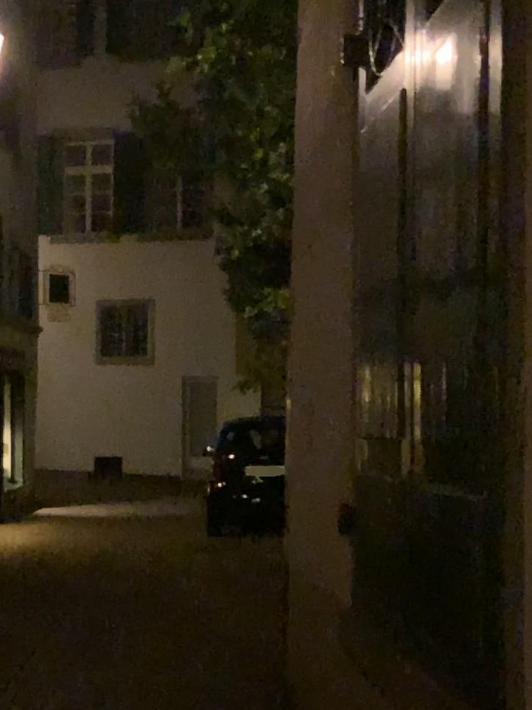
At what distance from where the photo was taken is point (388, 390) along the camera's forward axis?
11.0 feet

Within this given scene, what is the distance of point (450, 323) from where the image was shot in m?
2.77

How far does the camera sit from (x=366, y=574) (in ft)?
11.6

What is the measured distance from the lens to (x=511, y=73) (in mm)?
2396

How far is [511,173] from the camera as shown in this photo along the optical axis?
2.37 m

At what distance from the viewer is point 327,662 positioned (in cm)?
442
